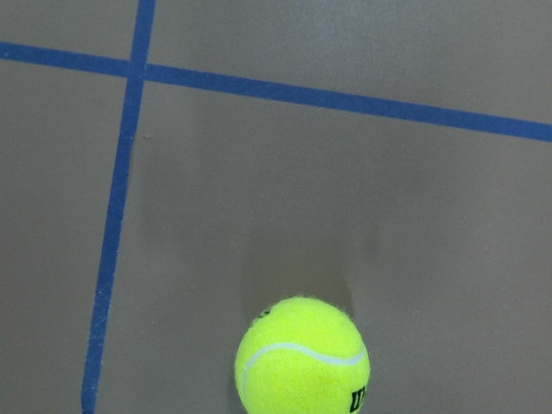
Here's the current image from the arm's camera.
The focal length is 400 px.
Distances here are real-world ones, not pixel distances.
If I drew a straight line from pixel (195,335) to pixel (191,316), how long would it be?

0.5 inches.

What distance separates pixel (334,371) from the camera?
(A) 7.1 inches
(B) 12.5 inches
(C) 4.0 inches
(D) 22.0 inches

A

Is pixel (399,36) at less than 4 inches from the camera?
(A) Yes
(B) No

B

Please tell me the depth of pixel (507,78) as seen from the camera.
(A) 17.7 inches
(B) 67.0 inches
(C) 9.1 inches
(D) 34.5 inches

C

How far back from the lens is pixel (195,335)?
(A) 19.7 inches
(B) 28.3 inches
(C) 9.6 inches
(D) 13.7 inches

C

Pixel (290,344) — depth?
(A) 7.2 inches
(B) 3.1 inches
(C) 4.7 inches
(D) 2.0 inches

A

